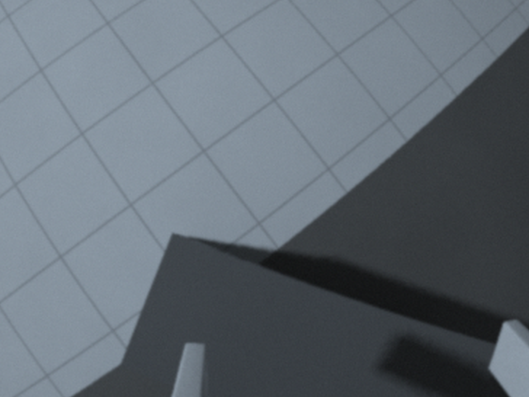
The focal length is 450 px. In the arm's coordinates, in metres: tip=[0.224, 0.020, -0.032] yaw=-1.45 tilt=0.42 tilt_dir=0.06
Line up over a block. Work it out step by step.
Block: pixel (310, 354)
Where the gripper would land: (314, 325)
Offset right in the image ≈ -0.002 m
Offset up in the image ≈ -0.011 m
Image right, in the arm's axes = (cos(yaw), sin(yaw)) = (cos(-1.45), sin(-1.45)) = (0.121, -0.993)
Image up, in the arm's axes = (-sin(yaw), cos(yaw)) = (0.993, 0.121)
Move = offset right * image right + offset up * image up = -0.002 * (0.121, -0.993) + (-0.011) * (0.993, 0.121) = (-0.011, 0.001) m
New position = tip + move = (0.224, 0.020) + (-0.011, 0.001) = (0.213, 0.021) m
Length of the move = sqrt((-0.011)^2 + 0.001^2) = 0.011 m
Lined up to begin with (within 0.02 m)? 0.011 < 0.02, so yes
